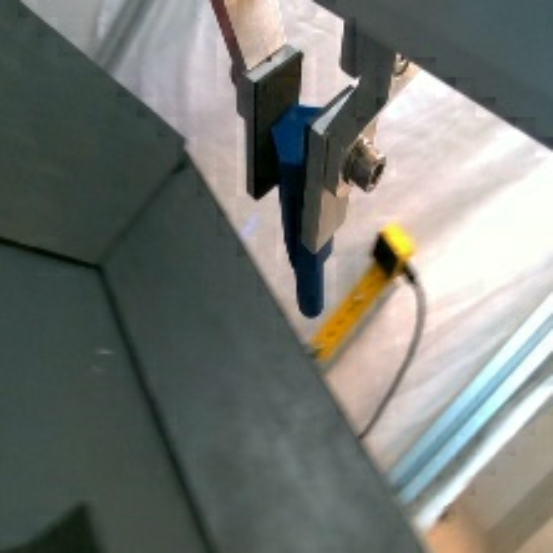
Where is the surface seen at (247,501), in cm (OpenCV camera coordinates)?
(-3.2, 18.9, 43.2)

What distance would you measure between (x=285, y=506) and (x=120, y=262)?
339 millimetres

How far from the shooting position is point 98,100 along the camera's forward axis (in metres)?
0.52

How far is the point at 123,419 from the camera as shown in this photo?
0.42 meters

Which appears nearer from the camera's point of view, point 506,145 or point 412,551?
point 412,551

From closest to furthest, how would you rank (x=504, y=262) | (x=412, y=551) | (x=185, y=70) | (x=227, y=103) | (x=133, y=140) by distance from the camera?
(x=412, y=551) → (x=504, y=262) → (x=133, y=140) → (x=227, y=103) → (x=185, y=70)

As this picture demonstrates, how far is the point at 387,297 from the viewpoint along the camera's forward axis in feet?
1.90

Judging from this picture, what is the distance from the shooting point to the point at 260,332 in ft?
1.76

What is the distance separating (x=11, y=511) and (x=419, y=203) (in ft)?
1.81

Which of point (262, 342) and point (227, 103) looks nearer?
point (262, 342)

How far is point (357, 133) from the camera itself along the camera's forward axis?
3.99 inches

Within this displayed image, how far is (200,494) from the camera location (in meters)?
0.43

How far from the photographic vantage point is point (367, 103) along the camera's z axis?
0.10m

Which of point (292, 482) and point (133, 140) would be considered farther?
point (133, 140)

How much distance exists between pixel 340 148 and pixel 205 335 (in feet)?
1.45

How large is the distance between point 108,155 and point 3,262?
0.596ft

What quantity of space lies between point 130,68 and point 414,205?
679 mm

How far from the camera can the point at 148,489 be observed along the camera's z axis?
1.296 ft

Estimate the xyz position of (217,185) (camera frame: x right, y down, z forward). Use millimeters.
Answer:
(-108, -125, 716)

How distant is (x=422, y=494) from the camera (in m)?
0.50

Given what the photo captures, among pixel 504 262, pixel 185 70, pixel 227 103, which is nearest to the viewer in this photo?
pixel 504 262

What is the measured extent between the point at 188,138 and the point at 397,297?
46.0cm

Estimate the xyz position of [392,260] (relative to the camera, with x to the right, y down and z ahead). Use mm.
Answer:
(154, -16, 521)
